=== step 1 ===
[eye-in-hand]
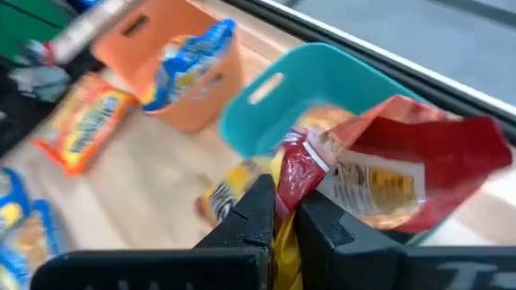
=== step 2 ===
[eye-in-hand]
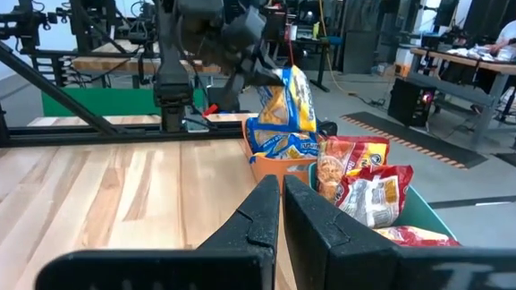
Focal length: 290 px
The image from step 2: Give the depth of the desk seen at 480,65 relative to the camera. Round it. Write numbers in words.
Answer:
Two hundred sixty-nine centimetres.
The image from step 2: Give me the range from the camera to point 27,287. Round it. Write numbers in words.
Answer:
Thirty-two centimetres.
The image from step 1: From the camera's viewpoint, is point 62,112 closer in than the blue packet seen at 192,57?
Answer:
No.
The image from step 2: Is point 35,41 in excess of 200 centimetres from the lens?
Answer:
No.
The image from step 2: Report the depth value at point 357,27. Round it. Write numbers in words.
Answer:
Five hundred thirty-four centimetres.
